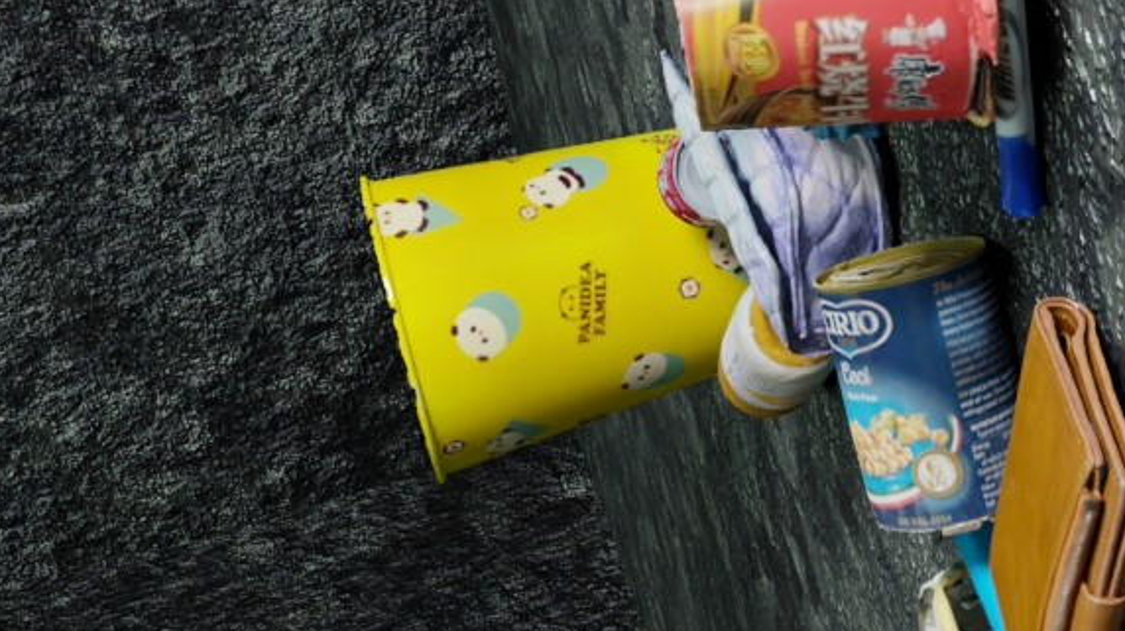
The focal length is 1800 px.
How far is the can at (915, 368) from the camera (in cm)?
77.1
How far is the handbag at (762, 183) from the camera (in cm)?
96.3
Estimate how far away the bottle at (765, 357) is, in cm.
111.4
